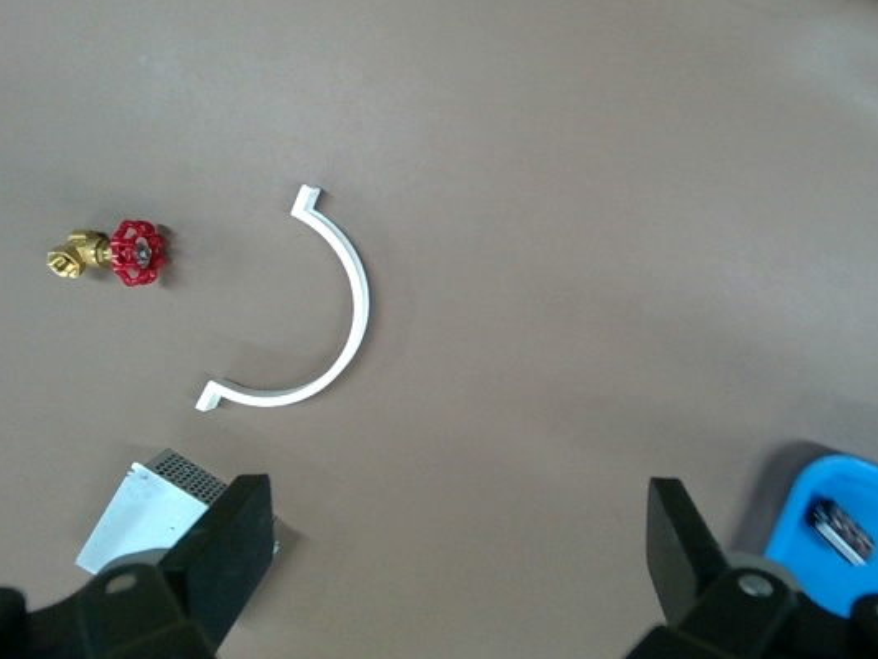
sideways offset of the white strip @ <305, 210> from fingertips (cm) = left 14
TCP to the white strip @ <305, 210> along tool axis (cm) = 34
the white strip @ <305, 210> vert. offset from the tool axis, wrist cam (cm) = up 8
